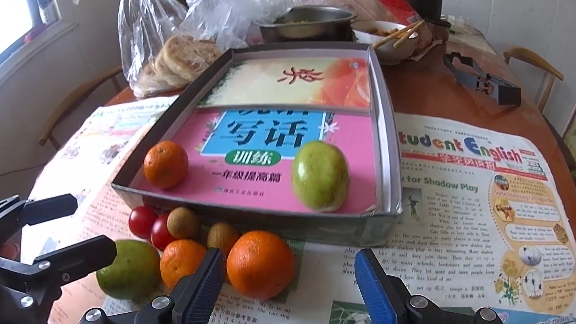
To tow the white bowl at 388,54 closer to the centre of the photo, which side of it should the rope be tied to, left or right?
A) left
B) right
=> A
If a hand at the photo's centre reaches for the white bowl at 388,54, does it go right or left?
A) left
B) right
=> B
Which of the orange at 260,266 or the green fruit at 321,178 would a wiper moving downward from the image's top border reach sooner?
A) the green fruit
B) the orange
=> A
